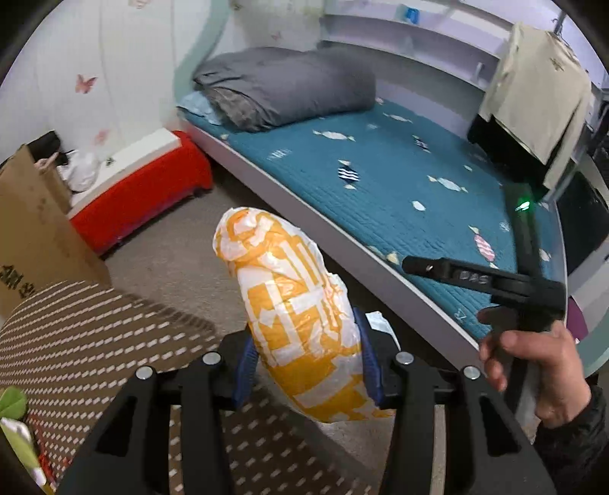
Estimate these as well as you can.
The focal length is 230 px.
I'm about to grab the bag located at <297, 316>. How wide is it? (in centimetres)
4.5 centimetres.
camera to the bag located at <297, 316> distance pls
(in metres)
0.093 metres.
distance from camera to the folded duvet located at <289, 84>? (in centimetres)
79.2 centimetres.
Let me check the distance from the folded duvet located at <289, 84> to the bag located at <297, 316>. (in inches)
40.2 inches.
